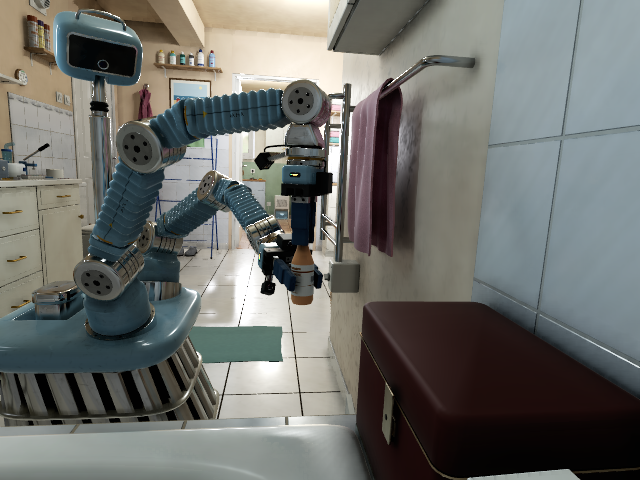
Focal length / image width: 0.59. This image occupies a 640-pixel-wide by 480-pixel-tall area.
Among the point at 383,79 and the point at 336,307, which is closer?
the point at 383,79

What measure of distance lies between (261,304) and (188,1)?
278.5cm

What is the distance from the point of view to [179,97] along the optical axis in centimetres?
430.9

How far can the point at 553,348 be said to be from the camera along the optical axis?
40.6 cm

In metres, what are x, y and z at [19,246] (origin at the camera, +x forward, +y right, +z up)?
(1.982, -1.545, -0.033)

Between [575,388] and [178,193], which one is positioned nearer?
[575,388]

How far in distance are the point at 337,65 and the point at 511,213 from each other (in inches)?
174.39

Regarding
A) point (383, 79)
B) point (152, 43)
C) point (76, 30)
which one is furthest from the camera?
point (152, 43)

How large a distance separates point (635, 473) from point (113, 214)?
86.3cm

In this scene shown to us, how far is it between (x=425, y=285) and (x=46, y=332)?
908 millimetres

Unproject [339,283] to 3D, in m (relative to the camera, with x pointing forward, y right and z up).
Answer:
(1.392, 0.070, -0.157)

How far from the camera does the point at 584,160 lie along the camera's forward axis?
392 mm

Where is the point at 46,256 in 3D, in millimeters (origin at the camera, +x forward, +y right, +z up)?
(2222, -1577, -95)

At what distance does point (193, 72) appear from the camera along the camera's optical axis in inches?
169.22

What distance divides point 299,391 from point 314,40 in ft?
13.119

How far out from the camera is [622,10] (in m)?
0.353

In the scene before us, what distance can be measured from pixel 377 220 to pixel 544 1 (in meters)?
0.610

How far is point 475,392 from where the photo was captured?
0.315 meters

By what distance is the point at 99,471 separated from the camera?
0.457 metres

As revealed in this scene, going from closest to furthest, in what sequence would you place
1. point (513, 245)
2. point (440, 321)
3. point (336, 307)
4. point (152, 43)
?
point (440, 321) < point (513, 245) < point (336, 307) < point (152, 43)

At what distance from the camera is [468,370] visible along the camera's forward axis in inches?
13.82

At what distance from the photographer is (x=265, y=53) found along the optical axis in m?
4.354

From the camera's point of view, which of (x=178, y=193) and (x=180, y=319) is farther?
(x=178, y=193)
